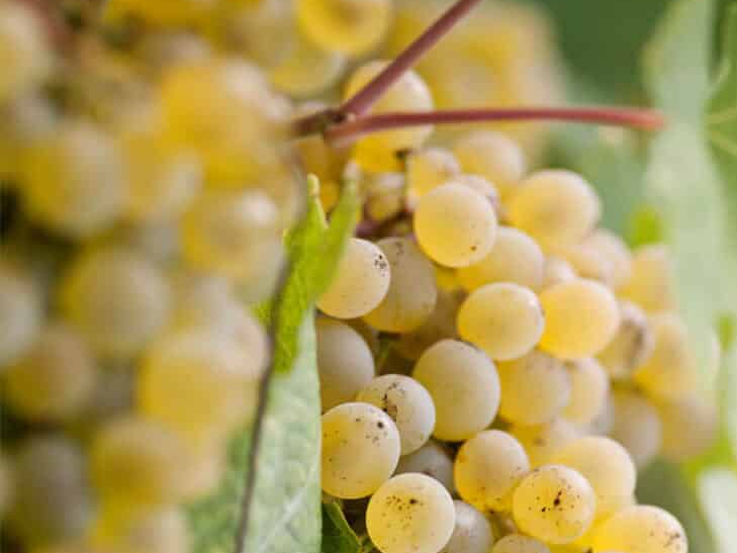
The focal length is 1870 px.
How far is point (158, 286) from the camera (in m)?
0.216
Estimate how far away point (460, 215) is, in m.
0.290
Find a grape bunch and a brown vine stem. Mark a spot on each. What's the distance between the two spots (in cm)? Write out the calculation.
Grape bunch: at (500, 478), depth ~ 28.7 cm
Brown vine stem: at (498, 114), depth ~ 28.8 cm
Difference across the image ~ 5.6 cm
Depth difference = 28.8 - 28.7 = 0.1 cm
Total distance = sqrt(difference across the image**2 + depth difference**2) = sqrt(5.6**2 + 0.1**2) = 5.6 cm
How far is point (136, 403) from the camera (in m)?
0.218
